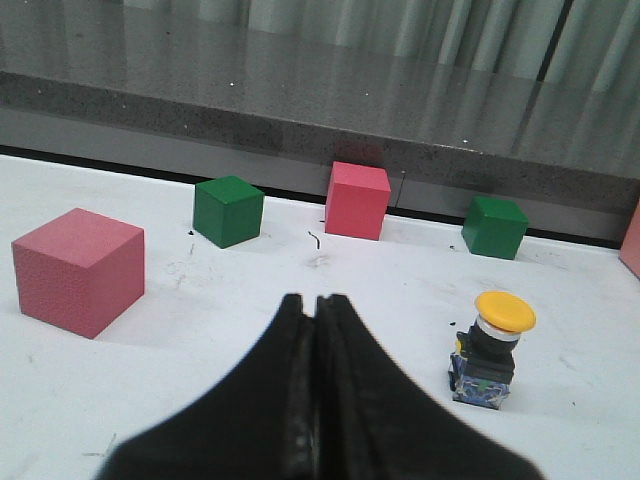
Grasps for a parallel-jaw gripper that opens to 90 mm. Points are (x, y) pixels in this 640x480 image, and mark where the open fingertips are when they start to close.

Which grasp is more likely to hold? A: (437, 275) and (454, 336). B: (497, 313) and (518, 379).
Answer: B

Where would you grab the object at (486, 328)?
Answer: [[449, 331], [537, 352]]

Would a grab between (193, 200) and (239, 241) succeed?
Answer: Yes

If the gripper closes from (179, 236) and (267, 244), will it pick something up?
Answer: No

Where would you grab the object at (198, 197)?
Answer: [[186, 216], [266, 218]]

